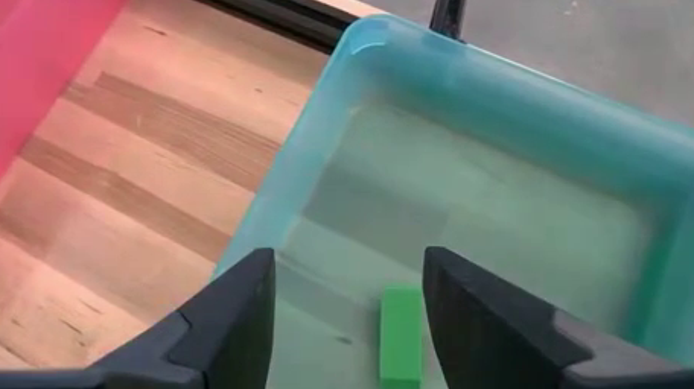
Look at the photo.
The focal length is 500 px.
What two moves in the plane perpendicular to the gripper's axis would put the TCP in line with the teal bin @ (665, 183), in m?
The in-plane displacement from the gripper axis to the teal bin @ (665, 183) amounts to 0.166 metres to the right and 0.029 metres down.
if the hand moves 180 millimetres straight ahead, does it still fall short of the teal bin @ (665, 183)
no
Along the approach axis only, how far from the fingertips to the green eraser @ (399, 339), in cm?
Around 10.6 centimetres forward.
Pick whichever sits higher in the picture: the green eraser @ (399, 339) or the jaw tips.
The jaw tips are higher in the picture.
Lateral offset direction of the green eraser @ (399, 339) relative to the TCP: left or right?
It's right for the green eraser @ (399, 339).
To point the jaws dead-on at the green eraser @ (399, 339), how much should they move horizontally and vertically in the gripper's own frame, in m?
Move the gripper 0.033 metres to the right and 0.101 metres down.
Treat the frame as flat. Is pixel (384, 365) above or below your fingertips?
In the frame, pixel (384, 365) is below the fingertips.
